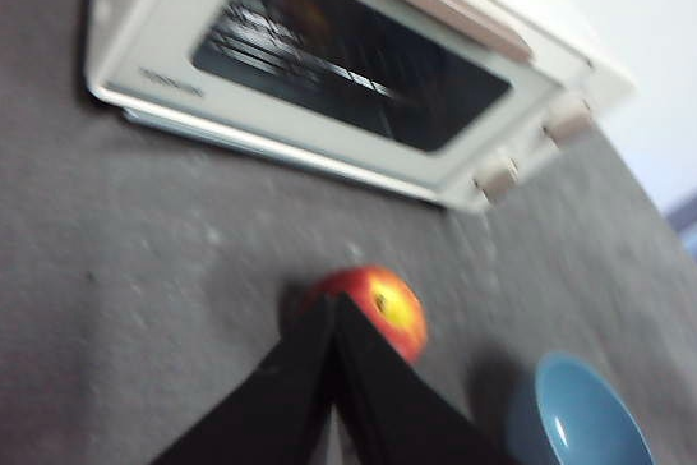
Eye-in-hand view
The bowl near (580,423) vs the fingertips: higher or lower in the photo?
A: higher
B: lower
B
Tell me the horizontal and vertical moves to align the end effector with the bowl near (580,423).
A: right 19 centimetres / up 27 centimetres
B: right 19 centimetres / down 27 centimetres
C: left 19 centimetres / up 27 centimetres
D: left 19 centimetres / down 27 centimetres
B
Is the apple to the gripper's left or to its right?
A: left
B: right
B
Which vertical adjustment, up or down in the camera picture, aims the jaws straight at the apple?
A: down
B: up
A
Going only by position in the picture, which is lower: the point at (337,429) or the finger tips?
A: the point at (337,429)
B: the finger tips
A
